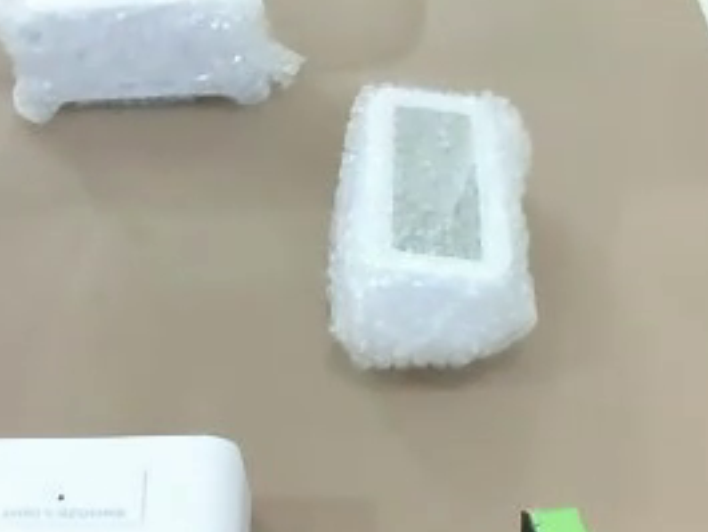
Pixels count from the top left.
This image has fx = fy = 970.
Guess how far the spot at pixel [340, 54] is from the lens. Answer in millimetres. About 603 millimetres
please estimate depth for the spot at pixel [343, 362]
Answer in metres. About 0.475 metres
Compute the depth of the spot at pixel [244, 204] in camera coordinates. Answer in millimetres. About 533 millimetres
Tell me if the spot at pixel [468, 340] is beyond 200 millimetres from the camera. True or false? True
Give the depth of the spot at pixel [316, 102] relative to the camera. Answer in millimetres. About 578 millimetres
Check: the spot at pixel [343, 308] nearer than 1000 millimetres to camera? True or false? True
